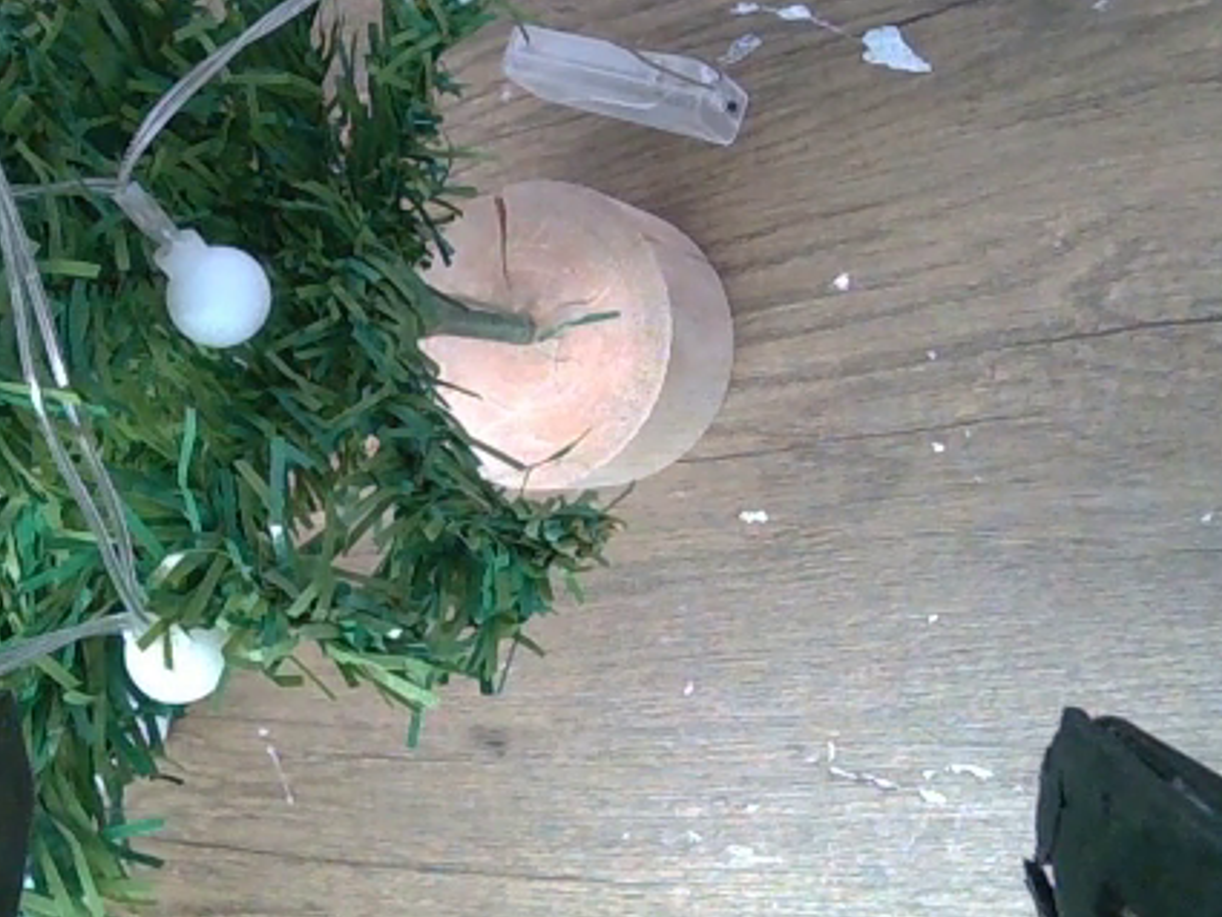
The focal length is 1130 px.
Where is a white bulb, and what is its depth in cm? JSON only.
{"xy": [214, 283], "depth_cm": 16.8}
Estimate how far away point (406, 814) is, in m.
0.417
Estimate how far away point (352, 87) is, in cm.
23.6
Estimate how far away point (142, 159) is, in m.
0.195
